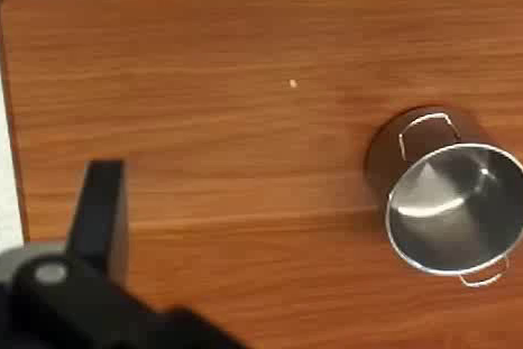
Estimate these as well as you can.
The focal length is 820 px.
- Can I get the width of the pot?
[A] 0.03 m [B] 0.12 m [C] 0.06 m [D] 0.23 m
- B
- What distance is the pot from the camera at?
[A] 0.32 m [B] 0.59 m
- B
- I'm wondering how far the table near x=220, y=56 is from the pot near x=460, y=213.
[A] 0.21 m [B] 0.08 m [C] 0.13 m [D] 0.04 m
- A
- Range to the table?
[A] 0.37 m [B] 0.55 m [C] 0.25 m
- B
